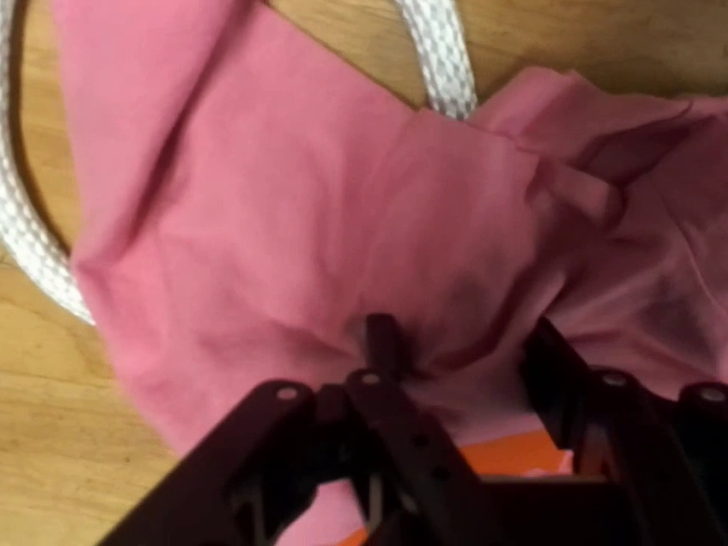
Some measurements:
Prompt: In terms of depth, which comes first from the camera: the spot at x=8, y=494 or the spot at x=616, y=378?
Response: spot at x=616, y=378

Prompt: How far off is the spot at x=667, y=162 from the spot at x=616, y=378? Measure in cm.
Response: 7.0

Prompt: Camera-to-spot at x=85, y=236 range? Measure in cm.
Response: 17.6

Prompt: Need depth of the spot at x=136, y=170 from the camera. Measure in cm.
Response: 16.7

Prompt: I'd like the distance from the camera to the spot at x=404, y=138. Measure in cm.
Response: 16.2

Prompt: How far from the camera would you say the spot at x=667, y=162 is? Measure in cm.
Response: 15.8

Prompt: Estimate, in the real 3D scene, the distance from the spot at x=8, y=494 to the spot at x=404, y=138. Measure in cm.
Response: 23.4

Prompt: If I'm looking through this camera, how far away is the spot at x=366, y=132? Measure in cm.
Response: 16.5

